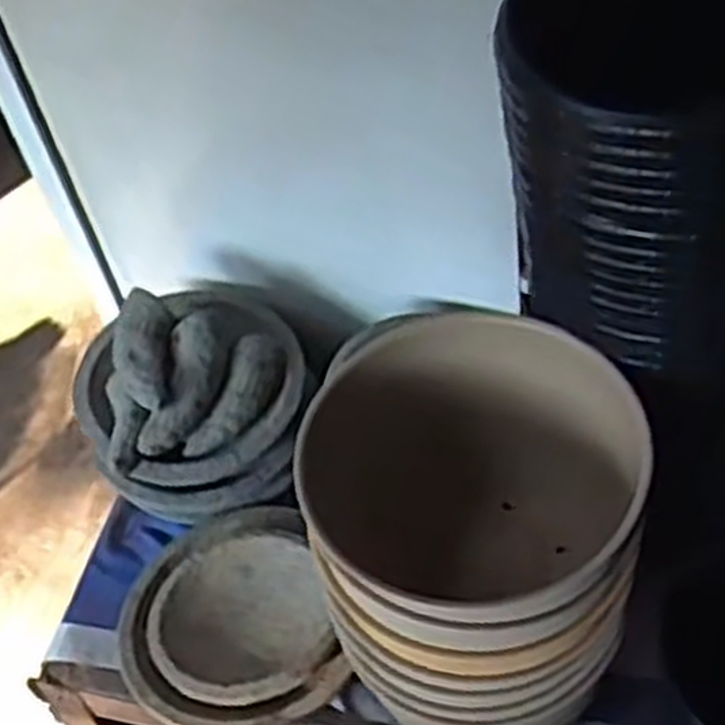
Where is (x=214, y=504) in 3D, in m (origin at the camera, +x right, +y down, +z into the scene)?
(-0.148, 0.143, 1.087)

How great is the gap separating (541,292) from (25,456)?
4.086 ft

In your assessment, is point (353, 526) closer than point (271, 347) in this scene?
Yes

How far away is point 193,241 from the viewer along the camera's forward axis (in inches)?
47.55

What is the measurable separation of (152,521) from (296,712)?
1.023ft

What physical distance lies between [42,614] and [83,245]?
608 millimetres

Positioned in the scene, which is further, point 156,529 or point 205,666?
point 156,529

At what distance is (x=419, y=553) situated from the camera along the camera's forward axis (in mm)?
883

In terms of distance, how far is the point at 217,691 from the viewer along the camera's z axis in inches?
37.46

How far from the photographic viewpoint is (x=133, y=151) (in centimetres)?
113.3

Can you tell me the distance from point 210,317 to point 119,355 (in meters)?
0.097

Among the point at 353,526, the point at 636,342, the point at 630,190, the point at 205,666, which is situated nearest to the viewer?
the point at 630,190

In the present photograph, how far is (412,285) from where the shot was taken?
4.199 ft

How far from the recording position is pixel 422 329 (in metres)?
0.792

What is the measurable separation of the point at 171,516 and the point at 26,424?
0.804 metres

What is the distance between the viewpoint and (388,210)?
121.3 centimetres

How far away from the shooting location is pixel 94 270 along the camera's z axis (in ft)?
4.101

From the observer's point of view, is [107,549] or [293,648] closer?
[293,648]

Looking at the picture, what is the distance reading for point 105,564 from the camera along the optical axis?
1153 mm

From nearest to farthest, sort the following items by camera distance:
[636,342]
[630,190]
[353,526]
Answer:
[630,190] < [636,342] < [353,526]

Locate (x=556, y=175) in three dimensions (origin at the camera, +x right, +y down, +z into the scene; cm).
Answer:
(12.3, -11.9, 66.8)

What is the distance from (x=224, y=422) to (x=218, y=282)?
0.211m

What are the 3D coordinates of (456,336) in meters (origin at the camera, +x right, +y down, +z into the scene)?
(0.070, -0.019, 0.794)
